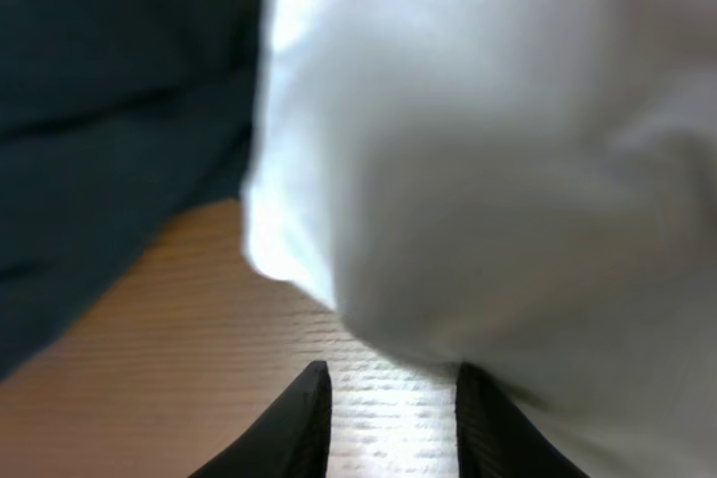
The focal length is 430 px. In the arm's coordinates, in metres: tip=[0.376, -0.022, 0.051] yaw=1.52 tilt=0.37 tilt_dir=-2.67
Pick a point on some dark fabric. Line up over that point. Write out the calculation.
Dark fabric: pixel (137, 90)
Where the gripper would land: (428, 316)
Gap right in the image ~ -0.109 m
Gap up in the image ~ 0.082 m
Image right, in the arm's axes = (cos(yaw), sin(yaw)) = (cos(1.52), sin(1.52)) = (0.051, 0.999)
Image up, in the arm's axes = (-sin(yaw), cos(yaw)) = (-0.999, 0.051)
Move = gap right * image right + gap up * image up = -0.109 * (0.051, 0.999) + 0.082 * (-0.999, 0.051) = (-0.087, -0.105) m
Target = tip + move = (0.376, -0.022) + (-0.087, -0.105) = (0.289, -0.127) m
Distance to move = sqrt((-0.087)**2 + (-0.105)**2) = 0.136 m
Lined up to begin with (within 0.02 m)? 0.136 >= 0.02, so no
